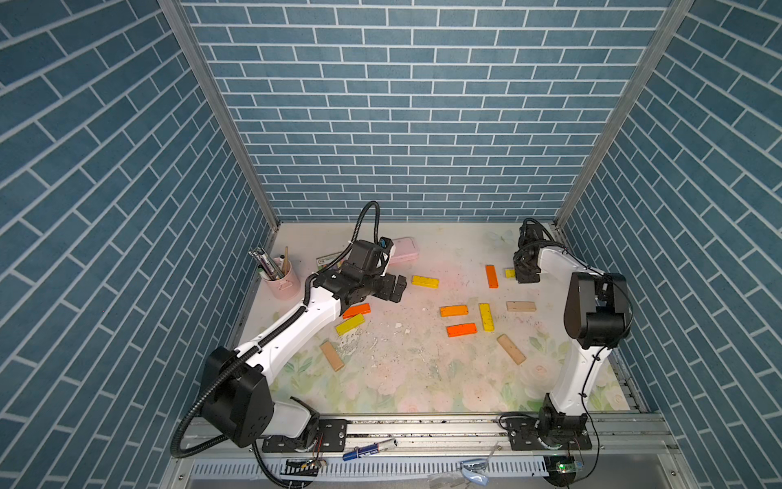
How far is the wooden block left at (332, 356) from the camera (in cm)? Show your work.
Real span ≈ 9.4 cm
Endpoints: (323, 343), (340, 369)
Span in the image = √((340 - 323)² + (369 - 343)²) = 31 px
Focal length ≈ 300 px
Distance from the camera = focal length · real span / span in the image = 300 · 9.4 / 31 = 91.0 cm
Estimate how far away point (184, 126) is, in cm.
76.7
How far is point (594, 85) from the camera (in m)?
0.868
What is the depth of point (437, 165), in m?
1.068
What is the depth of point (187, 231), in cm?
77.0
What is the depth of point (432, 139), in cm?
98.5
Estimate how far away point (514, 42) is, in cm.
77.8
